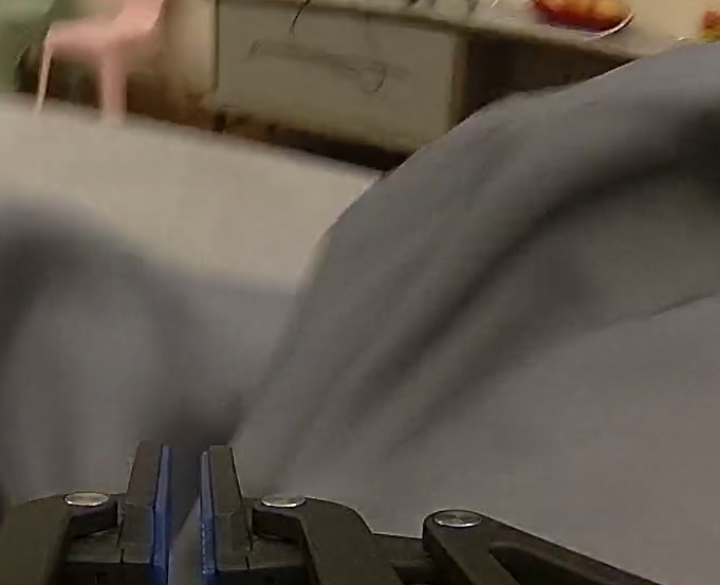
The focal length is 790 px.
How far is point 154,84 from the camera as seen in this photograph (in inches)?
97.45

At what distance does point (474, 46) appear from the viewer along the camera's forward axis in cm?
163.2

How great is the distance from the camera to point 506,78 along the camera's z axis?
70.16 inches

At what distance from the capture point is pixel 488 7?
1.72 m

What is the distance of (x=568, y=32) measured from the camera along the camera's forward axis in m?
1.58

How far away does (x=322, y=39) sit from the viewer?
1.74m

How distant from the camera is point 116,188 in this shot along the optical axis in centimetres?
59.9

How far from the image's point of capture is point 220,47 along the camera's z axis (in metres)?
1.88

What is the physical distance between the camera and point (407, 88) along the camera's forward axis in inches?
66.27
